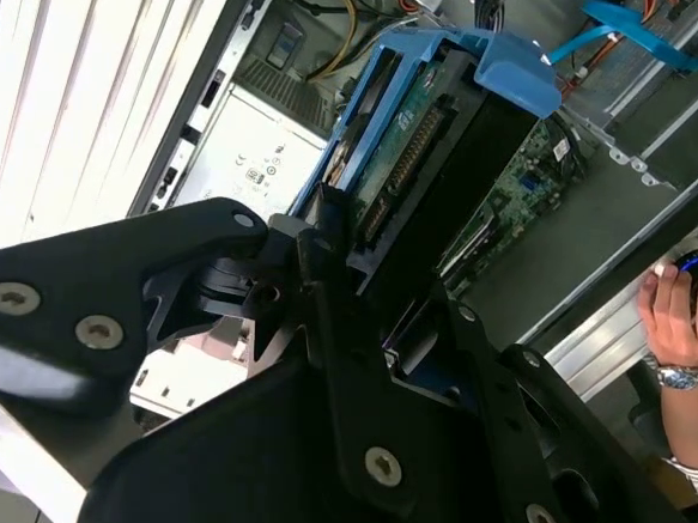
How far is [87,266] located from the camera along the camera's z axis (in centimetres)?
7.7

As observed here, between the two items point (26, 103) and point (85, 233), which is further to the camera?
point (26, 103)

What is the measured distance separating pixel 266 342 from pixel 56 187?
530 millimetres

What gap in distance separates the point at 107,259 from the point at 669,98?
401 mm

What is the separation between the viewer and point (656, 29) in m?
0.34

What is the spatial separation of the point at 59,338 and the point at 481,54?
0.10 metres

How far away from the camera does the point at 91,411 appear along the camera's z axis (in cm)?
6.4

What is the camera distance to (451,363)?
10.8 centimetres

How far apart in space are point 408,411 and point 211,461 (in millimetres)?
36

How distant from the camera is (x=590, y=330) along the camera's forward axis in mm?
635

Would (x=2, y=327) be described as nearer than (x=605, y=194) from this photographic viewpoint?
Yes

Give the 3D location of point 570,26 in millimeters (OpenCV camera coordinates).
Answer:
(204, -217, 438)

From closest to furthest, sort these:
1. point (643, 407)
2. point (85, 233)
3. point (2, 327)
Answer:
point (2, 327)
point (85, 233)
point (643, 407)

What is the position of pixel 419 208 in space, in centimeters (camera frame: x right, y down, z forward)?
(1.8, -1.3, 12.0)

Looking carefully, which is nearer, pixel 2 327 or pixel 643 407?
pixel 2 327

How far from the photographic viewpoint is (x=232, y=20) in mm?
284

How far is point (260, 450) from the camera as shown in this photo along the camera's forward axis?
0.07 meters

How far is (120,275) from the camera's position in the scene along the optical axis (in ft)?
0.26

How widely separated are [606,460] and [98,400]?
0.305 ft

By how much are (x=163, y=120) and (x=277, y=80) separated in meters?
0.11

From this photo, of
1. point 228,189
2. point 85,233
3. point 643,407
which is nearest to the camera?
point 85,233

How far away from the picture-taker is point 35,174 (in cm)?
51.5

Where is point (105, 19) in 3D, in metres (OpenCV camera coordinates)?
(-0.228, -0.227, 0.435)
